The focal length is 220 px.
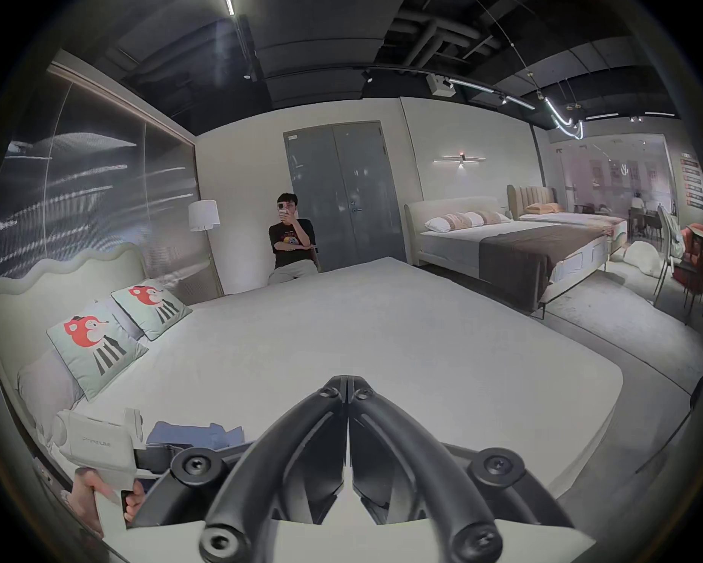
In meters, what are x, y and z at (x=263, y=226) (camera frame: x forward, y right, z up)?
(2.779, -1.216, 0.759)

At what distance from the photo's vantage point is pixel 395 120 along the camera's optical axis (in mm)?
2714

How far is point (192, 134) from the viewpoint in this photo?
2141mm

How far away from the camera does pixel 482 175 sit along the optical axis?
3.103 meters

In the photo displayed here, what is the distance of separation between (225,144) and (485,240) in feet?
11.618

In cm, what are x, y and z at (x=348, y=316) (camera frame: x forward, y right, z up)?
(71.5, -1.0, -11.7)

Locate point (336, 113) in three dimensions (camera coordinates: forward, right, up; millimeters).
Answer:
(2569, -231, 2486)

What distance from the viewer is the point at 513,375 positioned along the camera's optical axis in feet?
0.985

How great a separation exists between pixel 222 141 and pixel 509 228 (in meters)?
4.068

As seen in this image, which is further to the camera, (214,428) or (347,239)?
(347,239)

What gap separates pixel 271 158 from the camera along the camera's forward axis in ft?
8.500

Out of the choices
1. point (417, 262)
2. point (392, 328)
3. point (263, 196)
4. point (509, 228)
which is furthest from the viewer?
point (417, 262)

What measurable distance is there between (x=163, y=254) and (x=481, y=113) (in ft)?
17.866

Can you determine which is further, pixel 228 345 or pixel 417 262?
pixel 417 262

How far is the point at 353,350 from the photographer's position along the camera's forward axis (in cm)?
51.4

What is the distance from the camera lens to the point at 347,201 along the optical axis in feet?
9.610

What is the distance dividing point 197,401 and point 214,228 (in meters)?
2.954

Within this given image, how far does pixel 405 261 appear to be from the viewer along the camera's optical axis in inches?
129.09

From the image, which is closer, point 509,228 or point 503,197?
point 509,228

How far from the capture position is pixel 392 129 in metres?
2.748

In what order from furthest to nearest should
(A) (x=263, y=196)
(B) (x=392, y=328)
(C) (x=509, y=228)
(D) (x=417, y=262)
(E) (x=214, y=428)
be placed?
(D) (x=417, y=262) → (A) (x=263, y=196) → (C) (x=509, y=228) → (B) (x=392, y=328) → (E) (x=214, y=428)

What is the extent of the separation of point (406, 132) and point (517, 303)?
114.62 inches

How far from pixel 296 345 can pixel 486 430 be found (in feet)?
1.661
